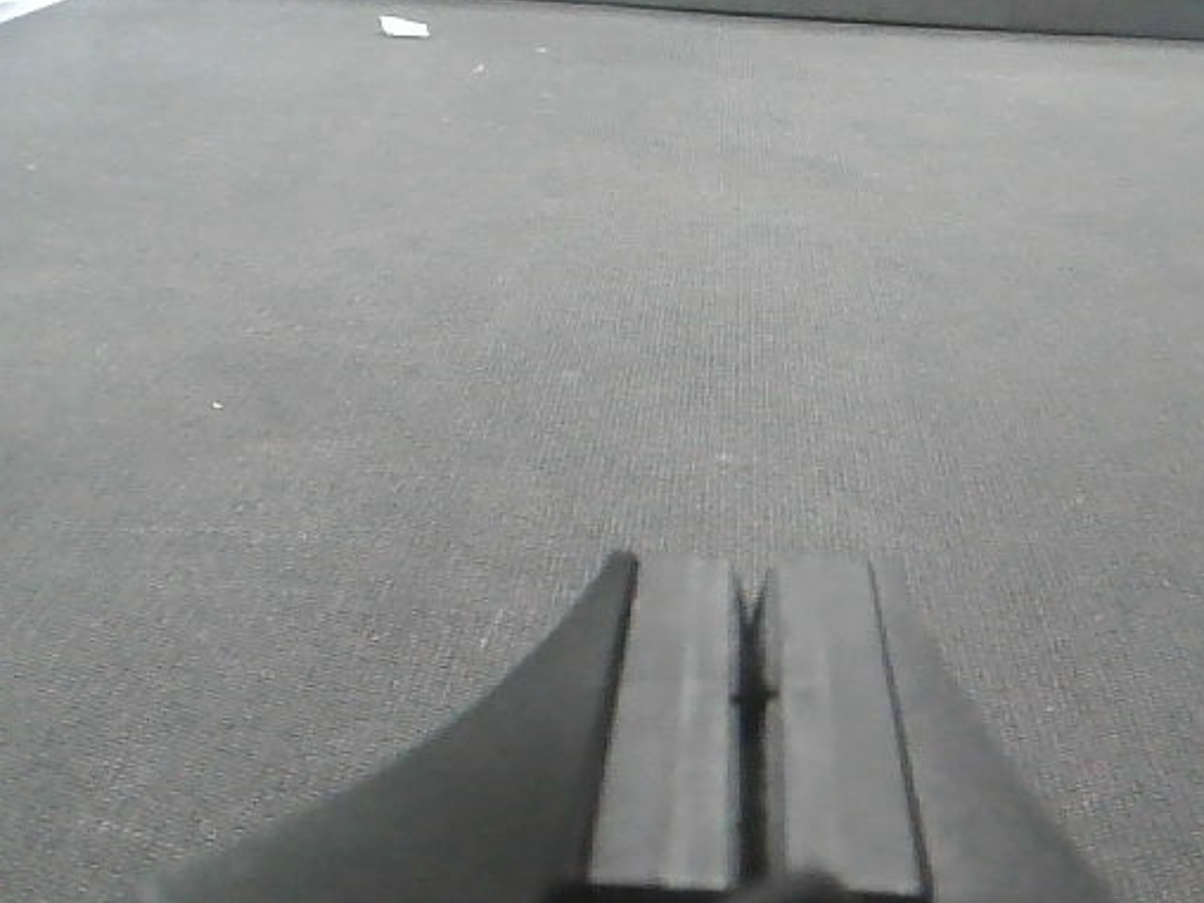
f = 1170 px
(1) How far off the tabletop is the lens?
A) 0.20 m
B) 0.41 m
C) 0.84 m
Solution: A) 0.20 m
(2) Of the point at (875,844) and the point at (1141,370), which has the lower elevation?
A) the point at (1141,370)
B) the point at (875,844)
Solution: A) the point at (1141,370)
